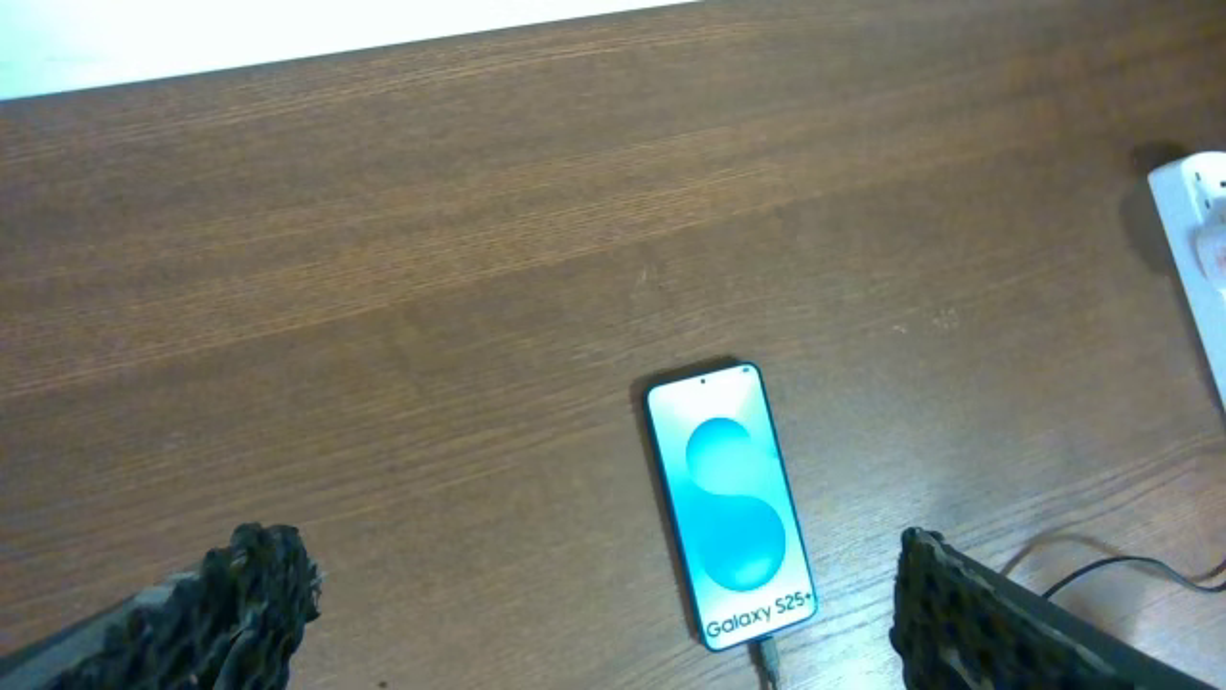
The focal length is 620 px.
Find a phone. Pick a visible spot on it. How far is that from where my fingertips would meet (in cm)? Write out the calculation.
Where the fingertips would meet: pixel (608, 566), depth ~ 9.5 cm
Phone: pixel (709, 409), depth ~ 37.2 cm
Ahead = object depth - fingertip depth = 37.2 - 9.5 = 27.7 cm
Right of the fingertips ~ 5.8 cm
Down from the fingertips ~ 0.4 cm
Total distance = sqrt(ahead**2 + right**2 + down**2) = sqrt(27.7**2 + 5.8**2 + 0.4**2) = 28.3 cm
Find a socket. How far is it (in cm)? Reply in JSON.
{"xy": [1190, 181], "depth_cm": 46.9}
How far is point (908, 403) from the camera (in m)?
0.41
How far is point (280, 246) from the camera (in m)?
0.34
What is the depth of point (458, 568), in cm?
33.5
